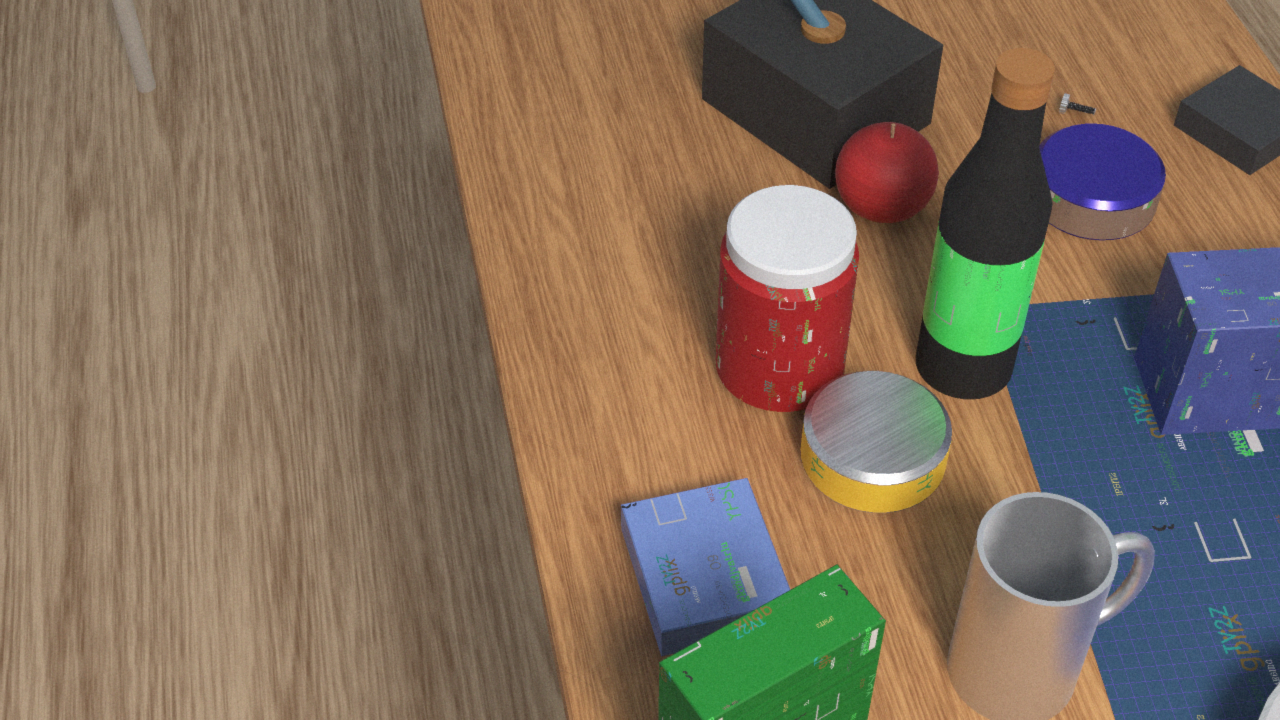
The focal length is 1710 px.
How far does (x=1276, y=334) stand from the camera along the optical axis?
0.96 metres

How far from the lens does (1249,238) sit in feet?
3.71

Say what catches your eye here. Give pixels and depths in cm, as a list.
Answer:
- bolt (1074, 106): 120.7 cm
- box (701, 560): 93.0 cm

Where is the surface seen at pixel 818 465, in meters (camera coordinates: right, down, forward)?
(0.102, 0.060, 0.973)

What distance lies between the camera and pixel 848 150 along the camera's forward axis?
1.11 m

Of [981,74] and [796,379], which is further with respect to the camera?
[981,74]

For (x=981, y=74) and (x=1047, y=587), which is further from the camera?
(x=981, y=74)

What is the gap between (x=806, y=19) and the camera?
1154 mm

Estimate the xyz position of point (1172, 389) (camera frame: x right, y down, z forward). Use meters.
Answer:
(0.309, 0.017, 0.993)

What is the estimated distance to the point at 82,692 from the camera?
1.87 metres

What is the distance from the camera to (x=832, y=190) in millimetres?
1162

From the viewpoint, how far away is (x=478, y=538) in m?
2.00

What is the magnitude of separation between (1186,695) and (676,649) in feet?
0.88

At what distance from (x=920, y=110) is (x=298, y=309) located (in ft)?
4.11

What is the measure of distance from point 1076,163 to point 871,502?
1.004 feet

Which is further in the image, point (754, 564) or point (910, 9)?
point (910, 9)

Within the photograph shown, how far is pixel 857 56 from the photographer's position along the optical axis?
1.14m

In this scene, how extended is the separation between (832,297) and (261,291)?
1.45 m
